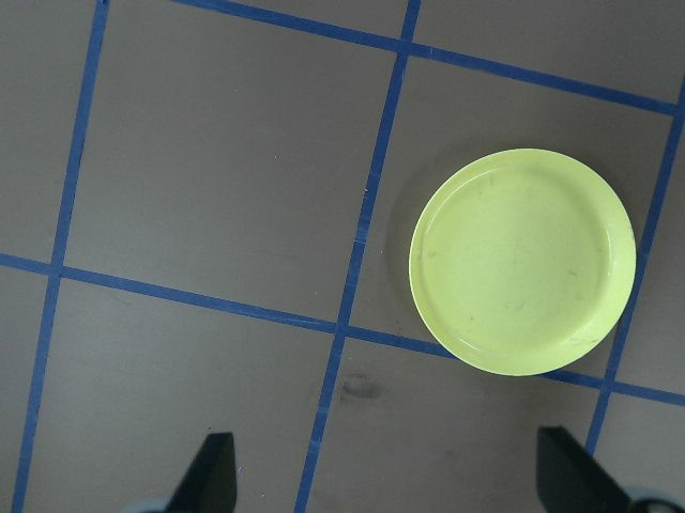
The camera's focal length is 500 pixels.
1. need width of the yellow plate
184 mm
